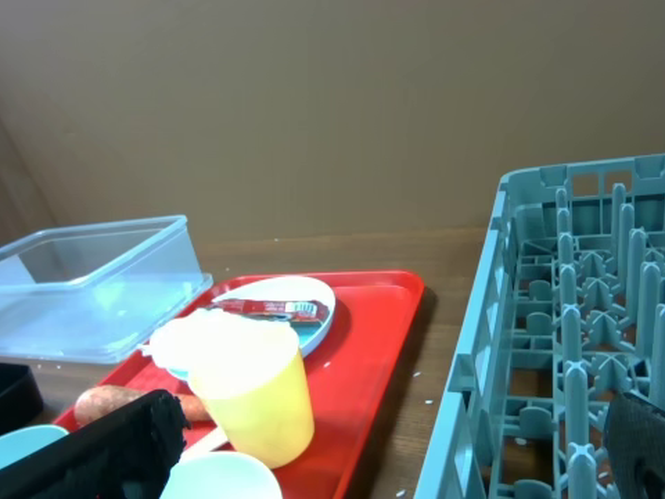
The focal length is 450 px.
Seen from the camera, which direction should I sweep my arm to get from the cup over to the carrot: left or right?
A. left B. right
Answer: A
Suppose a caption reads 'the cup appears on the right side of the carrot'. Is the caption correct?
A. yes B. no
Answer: A
